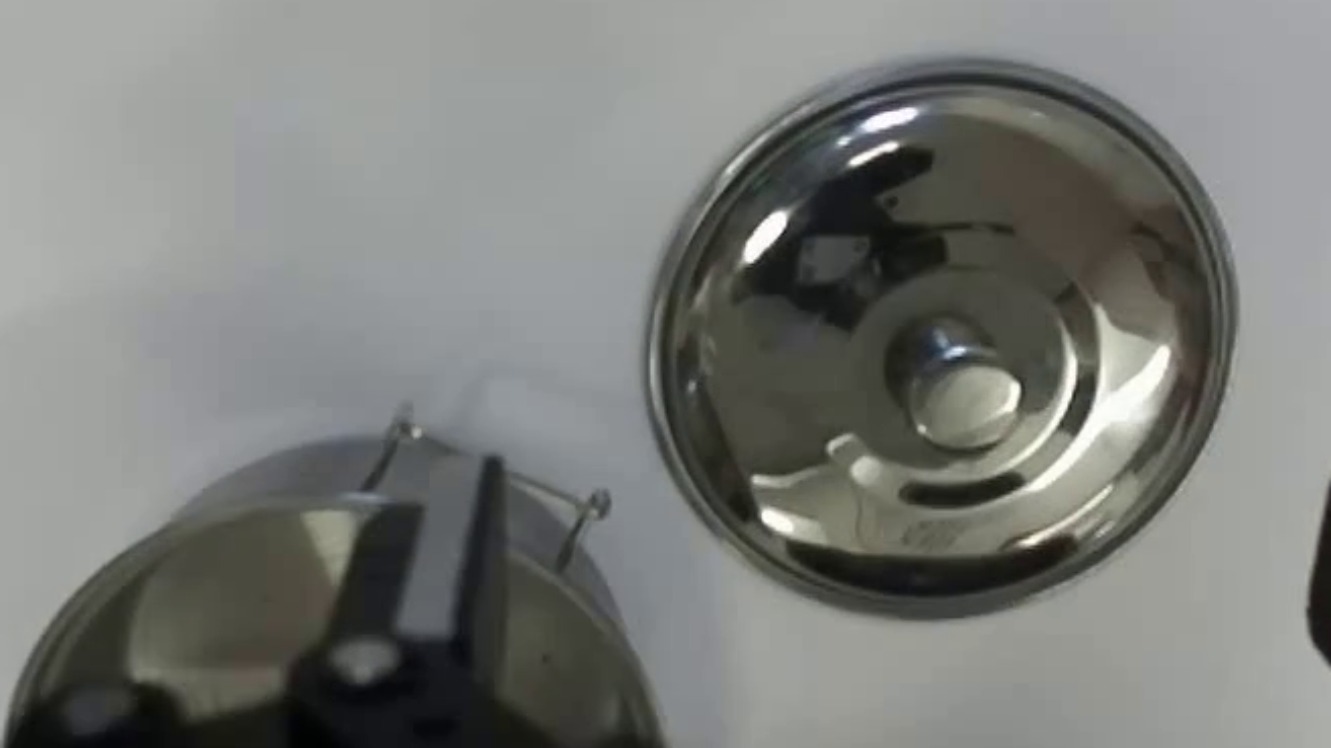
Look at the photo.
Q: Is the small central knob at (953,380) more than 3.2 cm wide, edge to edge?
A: Nope.
